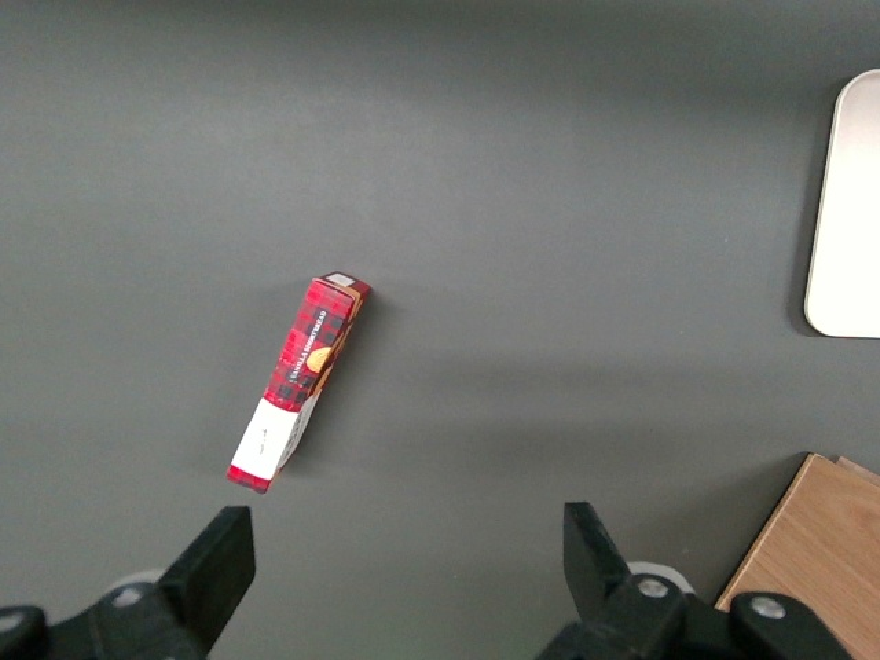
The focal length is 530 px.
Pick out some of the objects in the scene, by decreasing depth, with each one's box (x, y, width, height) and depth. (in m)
- white tray: [804, 70, 76, 268], 0.563 m
- red plaid box: [227, 272, 143, 220], 0.482 m

